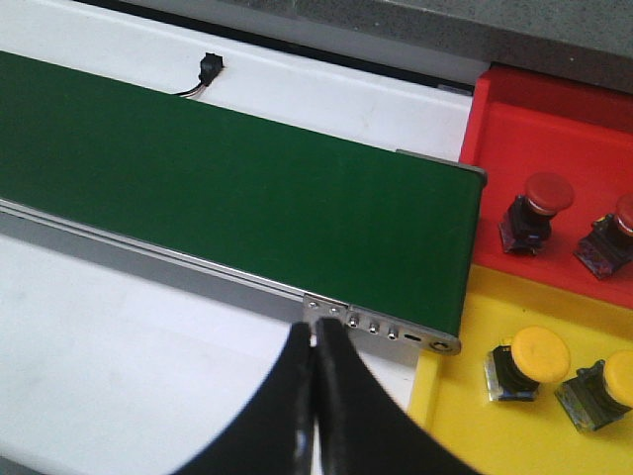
How far is the yellow tray located at 499,437 from the end effector fingertips (centimetres)? Answer in JSON. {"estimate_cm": 29.8}
The yellow button located at 539,351: nearer than 60 cm to the end effector's fingertips? Answer in JSON. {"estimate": true}
Give me the fingertip distance to the red button located at 548,190. Report lengths in centimetres. Answer in JSON. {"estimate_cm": 32.7}
